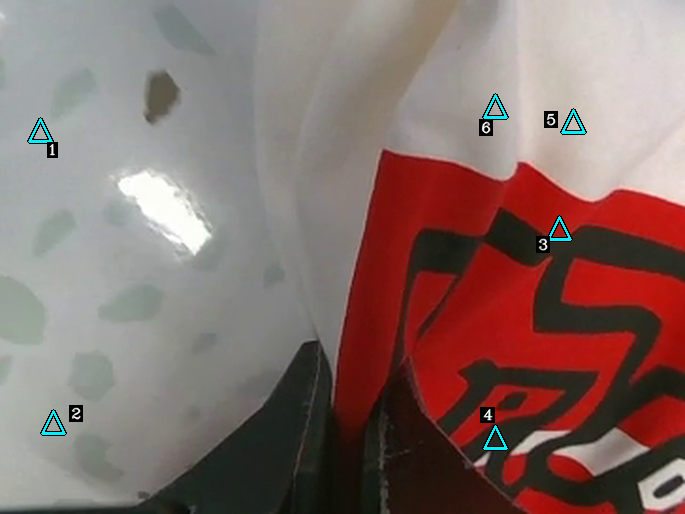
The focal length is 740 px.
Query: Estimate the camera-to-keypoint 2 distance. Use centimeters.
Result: 20.8 cm or so.
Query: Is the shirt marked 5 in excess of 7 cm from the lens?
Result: yes
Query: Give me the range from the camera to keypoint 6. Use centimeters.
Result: 15.3 cm from the camera.
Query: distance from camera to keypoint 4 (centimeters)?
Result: That's 19.6 cm.
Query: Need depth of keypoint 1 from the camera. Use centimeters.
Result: Close to 17.1 cm.
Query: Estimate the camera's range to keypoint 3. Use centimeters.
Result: Approximately 17.6 cm.
